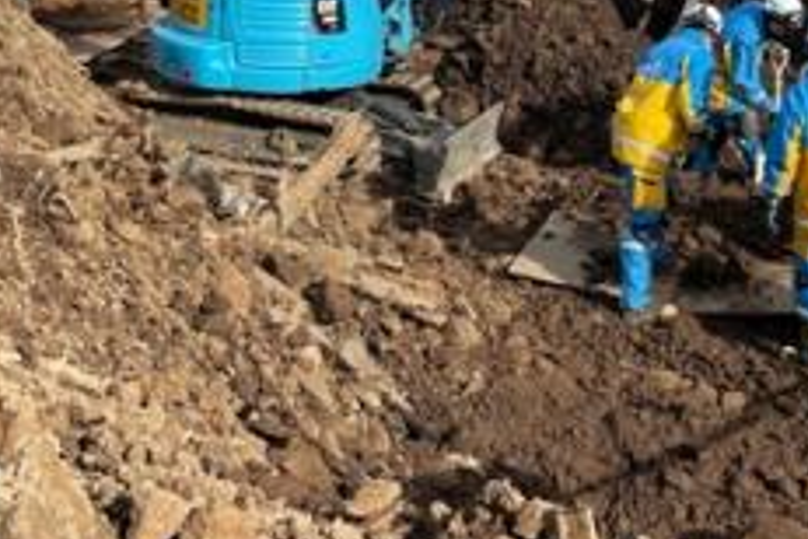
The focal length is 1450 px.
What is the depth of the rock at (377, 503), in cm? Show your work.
Edges: (346, 501), (402, 501)
Physical size ≈ 20.8 cm
Apparent size = 402 - 346 = 56 px
Distance from the camera = focal length · physical size / apparent size = 1450 · 20.8 / 56 = 538.6 cm
